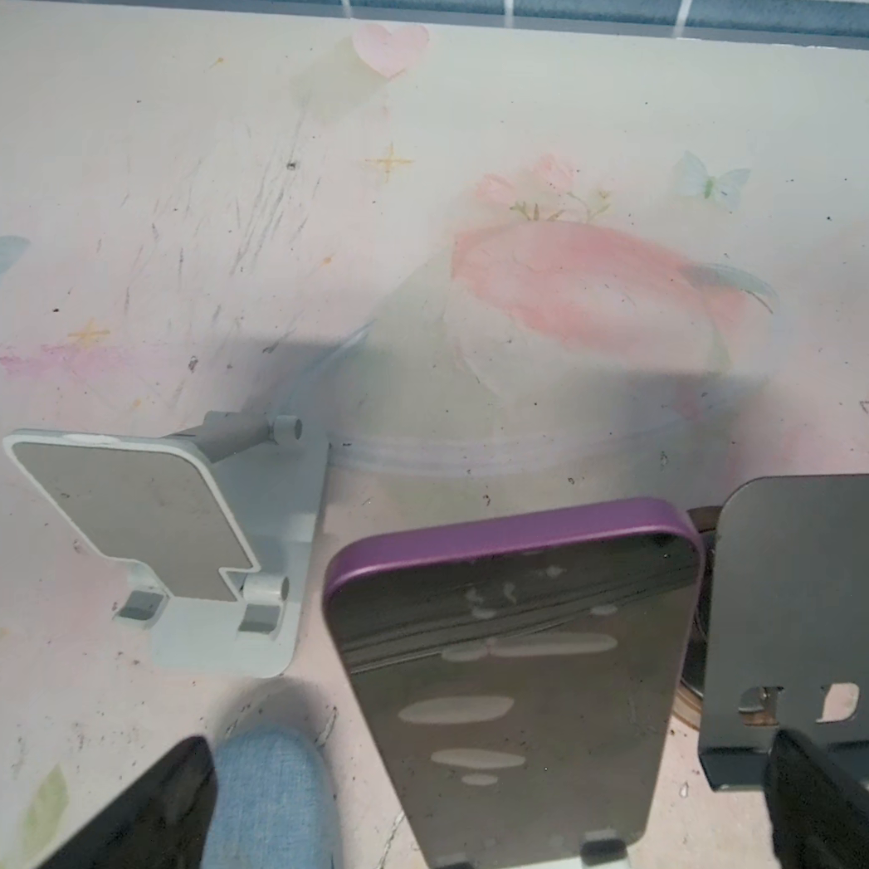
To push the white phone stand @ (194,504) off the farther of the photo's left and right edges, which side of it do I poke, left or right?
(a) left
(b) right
(a) left
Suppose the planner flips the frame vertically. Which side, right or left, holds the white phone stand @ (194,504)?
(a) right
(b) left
(b) left
